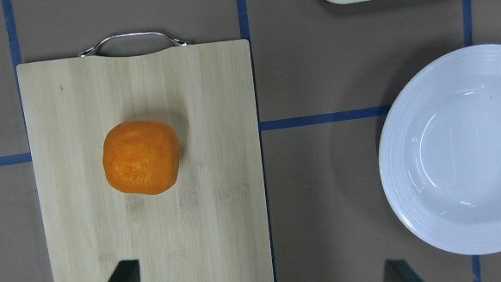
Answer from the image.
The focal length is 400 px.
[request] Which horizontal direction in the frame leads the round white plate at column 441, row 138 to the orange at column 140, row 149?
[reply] left
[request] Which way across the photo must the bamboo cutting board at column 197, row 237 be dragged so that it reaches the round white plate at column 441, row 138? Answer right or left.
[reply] right
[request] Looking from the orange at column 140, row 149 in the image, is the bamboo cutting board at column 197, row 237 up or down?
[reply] down
